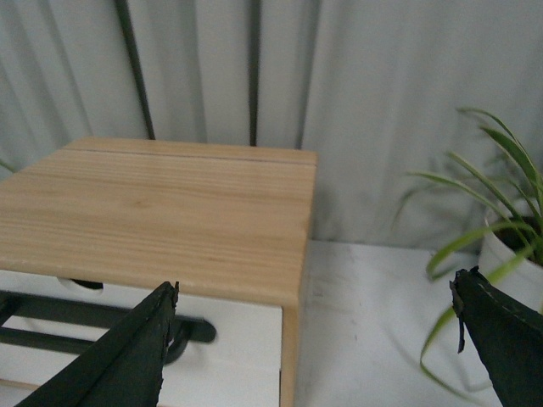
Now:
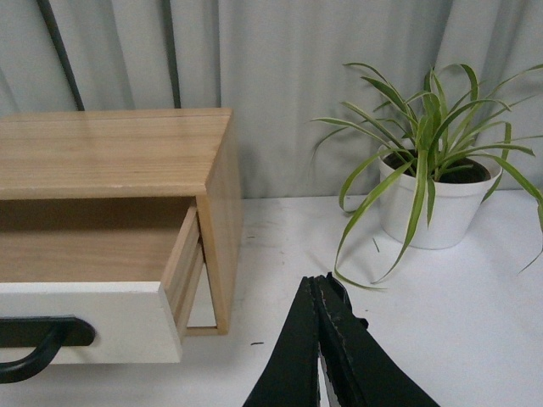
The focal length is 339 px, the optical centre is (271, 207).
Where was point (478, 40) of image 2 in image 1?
out of view
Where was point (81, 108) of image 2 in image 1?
[151, 135]
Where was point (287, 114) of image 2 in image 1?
[376, 158]
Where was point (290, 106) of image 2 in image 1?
[382, 151]
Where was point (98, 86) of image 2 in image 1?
[171, 113]
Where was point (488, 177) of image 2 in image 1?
out of view
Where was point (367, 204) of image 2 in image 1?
hidden
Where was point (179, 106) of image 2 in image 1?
[255, 140]
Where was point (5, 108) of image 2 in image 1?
[77, 127]
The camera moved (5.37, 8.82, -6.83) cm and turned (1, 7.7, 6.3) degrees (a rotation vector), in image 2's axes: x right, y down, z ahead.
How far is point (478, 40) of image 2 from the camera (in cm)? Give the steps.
Same point in image 1: out of view, so can't triangulate
Estimated depth ≈ 51.6 cm
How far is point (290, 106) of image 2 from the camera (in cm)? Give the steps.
Same point in image 1: (382, 151)
Lens distortion: small
Without the rotation = (382, 151) rotated by (-1, -7.7, -6.3) degrees = (327, 150)
Shift in y = 150 − 106 = 44 px
Pixels from centre = 150 − 207 = -57 px
Depth = (focal length × move down − pixels from centre × move ahead) / shift = (339 × 8.82 − (-57) × (-6.83)) / 44 = (2989.98 − 389.31) / 44 = 2600.67 / 44 = 59.1 cm
